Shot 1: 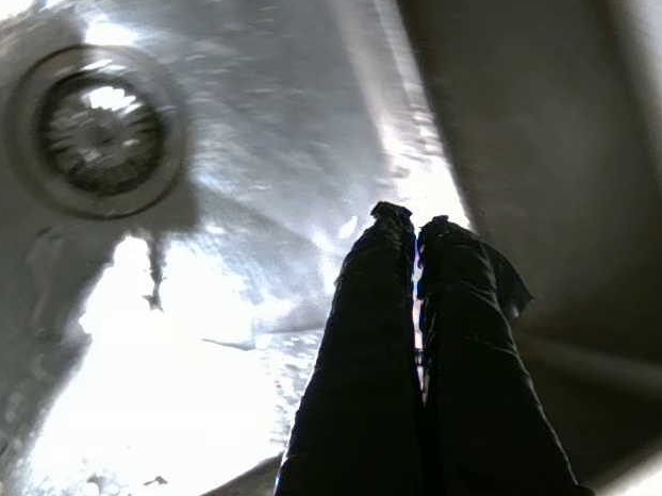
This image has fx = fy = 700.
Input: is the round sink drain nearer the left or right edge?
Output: left
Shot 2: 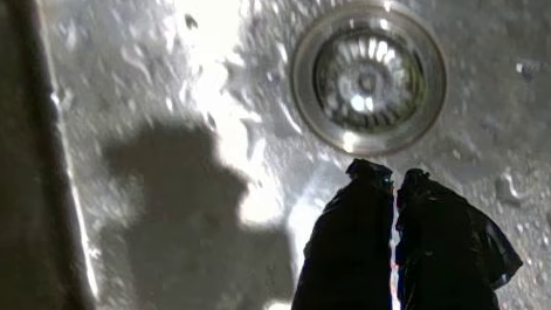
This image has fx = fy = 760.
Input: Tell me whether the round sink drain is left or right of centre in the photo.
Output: right
